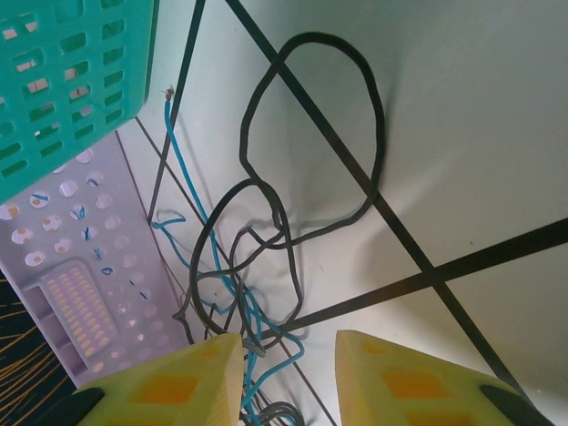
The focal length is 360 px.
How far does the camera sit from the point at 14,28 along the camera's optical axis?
0.280 ft

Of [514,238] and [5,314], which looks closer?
[514,238]

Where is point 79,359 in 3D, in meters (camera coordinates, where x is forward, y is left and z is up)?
(0.219, 0.127, -0.091)

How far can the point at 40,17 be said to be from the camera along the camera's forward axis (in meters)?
0.088

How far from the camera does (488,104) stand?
61 mm

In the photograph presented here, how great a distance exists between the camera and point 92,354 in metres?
0.226

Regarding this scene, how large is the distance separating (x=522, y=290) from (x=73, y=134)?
147 millimetres

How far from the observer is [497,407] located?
0.057 metres

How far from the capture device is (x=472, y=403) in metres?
0.058

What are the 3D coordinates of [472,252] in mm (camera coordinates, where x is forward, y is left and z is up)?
(75, -39, -8)

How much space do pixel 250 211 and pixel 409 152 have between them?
0.238 ft

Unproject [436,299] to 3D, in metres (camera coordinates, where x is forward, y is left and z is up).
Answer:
(0.087, -0.037, -0.021)

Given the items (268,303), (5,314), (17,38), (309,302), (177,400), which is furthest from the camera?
(5,314)

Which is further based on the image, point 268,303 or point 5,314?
point 5,314

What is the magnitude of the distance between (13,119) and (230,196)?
72 millimetres

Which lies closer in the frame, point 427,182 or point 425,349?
point 427,182

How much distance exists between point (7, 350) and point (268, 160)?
694mm

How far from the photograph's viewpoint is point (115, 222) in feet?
0.735

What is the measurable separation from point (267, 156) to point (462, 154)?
0.200ft

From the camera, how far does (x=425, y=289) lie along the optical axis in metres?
0.088

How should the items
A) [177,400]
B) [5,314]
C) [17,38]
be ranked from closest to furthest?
[177,400], [17,38], [5,314]

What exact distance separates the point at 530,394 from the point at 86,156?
221 millimetres

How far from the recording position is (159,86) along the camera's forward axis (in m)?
0.149
